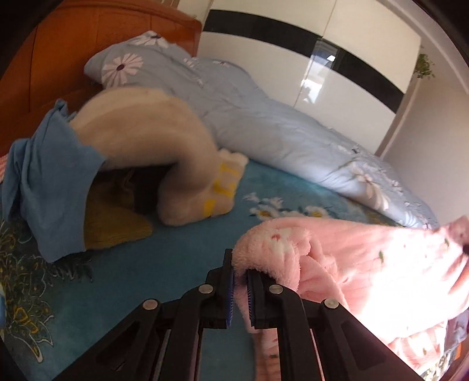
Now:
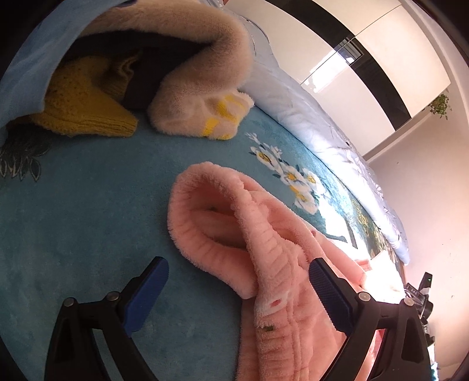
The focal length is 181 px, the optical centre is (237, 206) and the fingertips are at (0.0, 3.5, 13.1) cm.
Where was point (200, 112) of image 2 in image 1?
[196, 202]
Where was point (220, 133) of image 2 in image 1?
[218, 211]
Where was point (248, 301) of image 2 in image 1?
[257, 340]
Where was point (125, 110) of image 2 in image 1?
[139, 215]
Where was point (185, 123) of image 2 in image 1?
[187, 217]
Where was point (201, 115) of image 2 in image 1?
[198, 203]
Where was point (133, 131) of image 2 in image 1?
[151, 232]
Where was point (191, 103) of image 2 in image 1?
[186, 204]
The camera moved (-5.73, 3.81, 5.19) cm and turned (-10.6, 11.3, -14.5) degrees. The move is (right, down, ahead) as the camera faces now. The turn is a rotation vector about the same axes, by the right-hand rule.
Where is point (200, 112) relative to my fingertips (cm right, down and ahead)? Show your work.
In image 1: (196, 202)
Lens distortion: too large to triangulate
Depth ≈ 19.6 cm
Right of the camera ≈ -4.5 cm
Down from the camera ≈ -11.6 cm
From the fingertips = (right, down, depth) - fingertips = (-4.5, -11.6, 19.6) - (0.0, 3.5, 13.1) = (-4.5, -15.1, 6.5) cm
Would the fingertips close on that exact spot? no
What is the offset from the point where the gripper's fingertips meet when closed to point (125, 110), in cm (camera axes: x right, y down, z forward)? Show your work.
In image 1: (139, 215)
Lens distortion: too large to triangulate
Depth ≈ 15.0 cm
Right of the camera ≈ -12.4 cm
Down from the camera ≈ -10.7 cm
From the fingertips = (right, down, depth) - fingertips = (-12.4, -10.7, 15.0) - (0.0, 3.5, 13.1) = (-12.4, -14.2, 1.9) cm
Would the fingertips close on that exact spot? no
